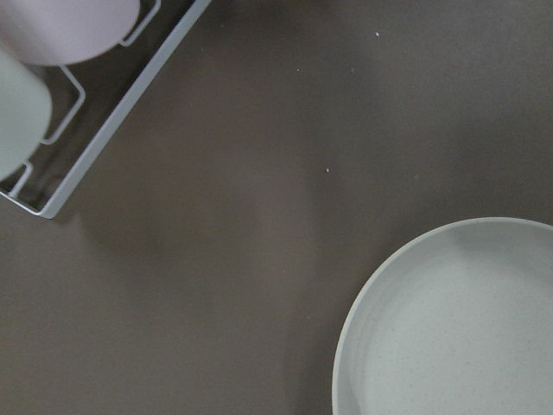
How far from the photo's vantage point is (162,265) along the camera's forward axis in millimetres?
263

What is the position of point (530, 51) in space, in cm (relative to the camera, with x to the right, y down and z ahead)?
(18.4, -11.4, 28.9)

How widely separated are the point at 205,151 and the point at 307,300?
4.80 inches

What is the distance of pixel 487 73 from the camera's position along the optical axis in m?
0.286

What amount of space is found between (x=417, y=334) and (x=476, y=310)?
0.040 meters

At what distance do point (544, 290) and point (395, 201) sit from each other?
106 mm

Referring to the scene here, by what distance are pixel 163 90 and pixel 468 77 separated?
21.8 cm

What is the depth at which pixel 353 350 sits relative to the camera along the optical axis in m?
0.241

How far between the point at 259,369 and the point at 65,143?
0.200 metres

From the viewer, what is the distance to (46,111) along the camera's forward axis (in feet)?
0.632

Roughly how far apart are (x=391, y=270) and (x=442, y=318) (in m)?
0.046

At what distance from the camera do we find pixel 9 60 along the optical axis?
179 mm

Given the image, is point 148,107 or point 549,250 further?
point 148,107

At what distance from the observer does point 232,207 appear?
10.62 inches

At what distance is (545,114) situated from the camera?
28.0 cm

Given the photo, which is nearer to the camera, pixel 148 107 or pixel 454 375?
pixel 454 375

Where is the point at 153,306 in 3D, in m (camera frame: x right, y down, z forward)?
(-0.079, 0.062, 0.258)

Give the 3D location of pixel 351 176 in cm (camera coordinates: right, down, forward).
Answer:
(5.1, -2.2, 27.3)

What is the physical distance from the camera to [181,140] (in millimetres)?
279

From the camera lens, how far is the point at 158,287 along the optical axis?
260 millimetres
